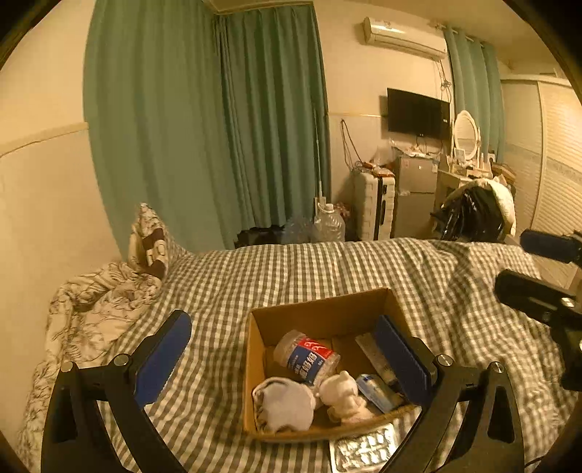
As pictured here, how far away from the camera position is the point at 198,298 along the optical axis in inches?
19.22

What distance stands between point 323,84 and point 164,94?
4.889 ft

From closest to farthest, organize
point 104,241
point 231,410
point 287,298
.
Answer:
1. point 231,410
2. point 287,298
3. point 104,241

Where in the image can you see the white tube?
(374,355)

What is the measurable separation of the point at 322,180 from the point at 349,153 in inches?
15.34

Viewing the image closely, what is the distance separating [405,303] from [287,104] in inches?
80.03

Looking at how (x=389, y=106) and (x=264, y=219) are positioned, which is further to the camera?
(x=264, y=219)

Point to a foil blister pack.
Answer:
(363,449)

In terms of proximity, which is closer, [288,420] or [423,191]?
[288,420]

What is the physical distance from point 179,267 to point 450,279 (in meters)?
0.72

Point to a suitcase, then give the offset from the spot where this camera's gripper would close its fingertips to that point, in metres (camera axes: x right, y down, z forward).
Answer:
[374, 203], offset (0.763, -0.410, 1.586)

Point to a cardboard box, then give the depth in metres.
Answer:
(320,312), 0.339 metres

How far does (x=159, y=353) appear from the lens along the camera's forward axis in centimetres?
7.3

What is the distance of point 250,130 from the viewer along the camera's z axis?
77.24 inches

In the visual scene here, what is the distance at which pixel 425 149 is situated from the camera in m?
1.79

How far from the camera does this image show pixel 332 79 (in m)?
1.64

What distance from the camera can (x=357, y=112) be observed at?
5.778 feet

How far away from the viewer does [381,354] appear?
12.87 inches

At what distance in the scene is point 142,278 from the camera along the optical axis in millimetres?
394

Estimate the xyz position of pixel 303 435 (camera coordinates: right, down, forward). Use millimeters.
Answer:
(22, 198, 176)

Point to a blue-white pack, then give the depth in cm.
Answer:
[376,391], 24.4 cm

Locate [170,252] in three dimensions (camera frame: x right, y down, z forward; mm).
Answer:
(-325, 10, 594)
